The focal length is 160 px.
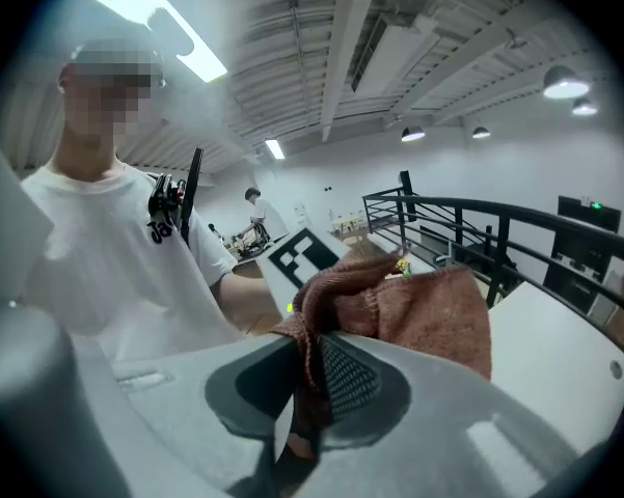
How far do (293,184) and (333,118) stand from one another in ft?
6.51

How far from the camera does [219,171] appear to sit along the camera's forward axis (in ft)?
13.06

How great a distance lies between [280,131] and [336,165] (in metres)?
1.73

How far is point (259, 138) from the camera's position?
3.09 metres

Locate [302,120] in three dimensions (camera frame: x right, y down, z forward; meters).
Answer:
(-0.209, -2.836, 2.921)

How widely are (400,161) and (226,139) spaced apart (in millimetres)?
4346

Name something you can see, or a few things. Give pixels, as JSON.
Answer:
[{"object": "cloth", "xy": [414, 305]}]

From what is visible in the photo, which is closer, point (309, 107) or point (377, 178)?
point (309, 107)

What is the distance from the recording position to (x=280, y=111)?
2328 millimetres

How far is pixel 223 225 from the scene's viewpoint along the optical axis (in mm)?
4535

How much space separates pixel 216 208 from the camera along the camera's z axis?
14.258ft

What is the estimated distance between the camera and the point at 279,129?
300.9cm

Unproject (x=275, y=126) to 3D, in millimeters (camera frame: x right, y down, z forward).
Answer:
(-770, -2611, 2805)

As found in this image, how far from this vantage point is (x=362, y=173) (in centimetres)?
405.9

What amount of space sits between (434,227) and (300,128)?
169.95 inches

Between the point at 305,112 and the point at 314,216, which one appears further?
the point at 314,216

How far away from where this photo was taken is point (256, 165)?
156.75 inches

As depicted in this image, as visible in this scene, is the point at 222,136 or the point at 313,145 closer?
the point at 222,136
